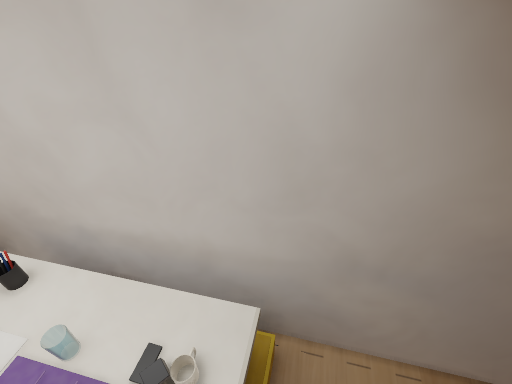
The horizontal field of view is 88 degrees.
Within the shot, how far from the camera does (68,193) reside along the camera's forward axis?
135.0cm

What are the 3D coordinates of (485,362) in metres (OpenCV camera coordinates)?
(1.223, 0.909, 1.422)

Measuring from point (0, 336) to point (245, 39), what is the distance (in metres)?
1.46

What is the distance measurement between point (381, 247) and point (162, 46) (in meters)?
1.06

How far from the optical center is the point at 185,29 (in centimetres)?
74.5

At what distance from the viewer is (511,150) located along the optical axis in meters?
0.74

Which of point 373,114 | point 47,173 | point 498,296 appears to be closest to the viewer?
point 373,114

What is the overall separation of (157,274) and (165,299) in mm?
514

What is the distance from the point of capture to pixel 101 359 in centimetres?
100.8

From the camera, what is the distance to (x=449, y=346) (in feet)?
4.62

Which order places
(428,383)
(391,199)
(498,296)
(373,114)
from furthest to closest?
(428,383) → (498,296) → (391,199) → (373,114)

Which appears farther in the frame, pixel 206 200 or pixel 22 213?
pixel 22 213

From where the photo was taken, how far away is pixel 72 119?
1042 millimetres

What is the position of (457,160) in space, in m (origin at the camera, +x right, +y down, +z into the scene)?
(0.600, -0.094, 0.795)

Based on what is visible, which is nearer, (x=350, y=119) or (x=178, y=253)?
(x=350, y=119)

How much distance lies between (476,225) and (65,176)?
5.619 feet

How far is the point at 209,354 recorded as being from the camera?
1014 mm

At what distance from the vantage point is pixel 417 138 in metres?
0.78

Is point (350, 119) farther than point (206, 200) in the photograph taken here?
No

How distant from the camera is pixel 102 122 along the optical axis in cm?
101.7

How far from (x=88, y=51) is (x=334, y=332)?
5.892 feet

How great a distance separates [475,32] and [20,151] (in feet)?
5.63

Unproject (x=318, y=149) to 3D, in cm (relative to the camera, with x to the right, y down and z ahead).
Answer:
(20.6, -14.0, 87.8)
